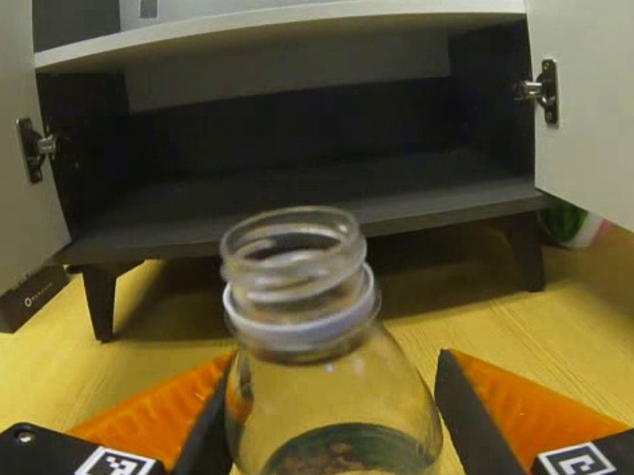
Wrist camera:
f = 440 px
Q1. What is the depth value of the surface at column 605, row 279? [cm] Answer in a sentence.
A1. Measured from the camera, the surface at column 605, row 279 is 42.3 centimetres away.

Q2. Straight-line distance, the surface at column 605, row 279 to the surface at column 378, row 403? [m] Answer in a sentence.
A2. In the real scene, the surface at column 605, row 279 and the surface at column 378, row 403 are separated by 0.450 metres, point to point.

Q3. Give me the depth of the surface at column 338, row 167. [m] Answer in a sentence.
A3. Relative to the camera, the surface at column 338, row 167 sits at a depth of 0.538 metres.

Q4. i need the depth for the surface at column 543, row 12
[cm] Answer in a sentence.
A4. The distance from the camera to the surface at column 543, row 12 is 27.6 centimetres.

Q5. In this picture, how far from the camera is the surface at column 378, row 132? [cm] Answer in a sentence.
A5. The depth of the surface at column 378, row 132 is 59.3 centimetres.

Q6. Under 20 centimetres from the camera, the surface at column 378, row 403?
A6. Yes

